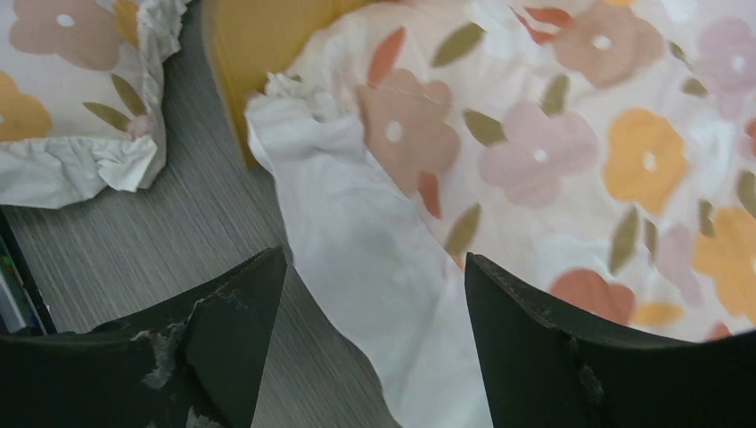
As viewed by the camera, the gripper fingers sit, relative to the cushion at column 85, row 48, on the right.
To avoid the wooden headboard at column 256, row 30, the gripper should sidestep right.
